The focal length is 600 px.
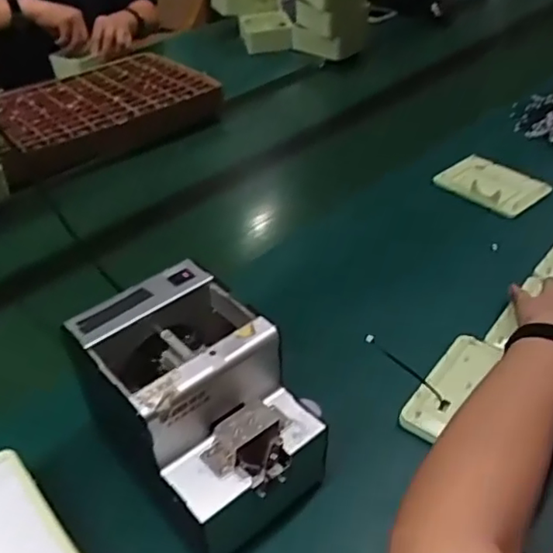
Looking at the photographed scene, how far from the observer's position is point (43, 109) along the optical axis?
3.450 ft

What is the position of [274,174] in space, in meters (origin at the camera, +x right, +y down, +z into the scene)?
(-0.004, -0.180, 1.068)

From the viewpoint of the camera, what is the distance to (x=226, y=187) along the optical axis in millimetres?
1011

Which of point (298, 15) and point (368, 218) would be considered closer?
point (368, 218)

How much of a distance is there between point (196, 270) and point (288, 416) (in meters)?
0.144

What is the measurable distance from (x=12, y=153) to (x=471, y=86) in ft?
3.078

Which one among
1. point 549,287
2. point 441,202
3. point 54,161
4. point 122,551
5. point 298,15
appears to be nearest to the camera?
point 122,551

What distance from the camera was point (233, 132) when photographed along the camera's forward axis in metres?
1.067

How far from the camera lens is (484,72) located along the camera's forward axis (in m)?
1.327

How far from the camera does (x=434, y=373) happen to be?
590 millimetres

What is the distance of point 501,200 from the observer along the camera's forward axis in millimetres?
823

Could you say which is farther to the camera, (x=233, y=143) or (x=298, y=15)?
(x=298, y=15)

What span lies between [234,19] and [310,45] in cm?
26.7

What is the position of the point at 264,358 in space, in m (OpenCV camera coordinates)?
(-0.010, 0.067, 0.488)

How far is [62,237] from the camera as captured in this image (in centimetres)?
91.1

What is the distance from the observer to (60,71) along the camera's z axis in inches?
50.05

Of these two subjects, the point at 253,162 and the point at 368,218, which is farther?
the point at 253,162

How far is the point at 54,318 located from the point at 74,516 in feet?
1.144

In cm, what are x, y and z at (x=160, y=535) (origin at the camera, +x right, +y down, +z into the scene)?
(-9.7, 21.7, 49.4)

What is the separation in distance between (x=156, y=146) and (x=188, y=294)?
1.872 ft

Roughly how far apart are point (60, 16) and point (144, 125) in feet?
1.352

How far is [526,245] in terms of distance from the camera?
855mm

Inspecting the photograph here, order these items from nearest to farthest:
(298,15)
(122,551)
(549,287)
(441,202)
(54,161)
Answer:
(122,551) → (549,287) → (441,202) → (54,161) → (298,15)
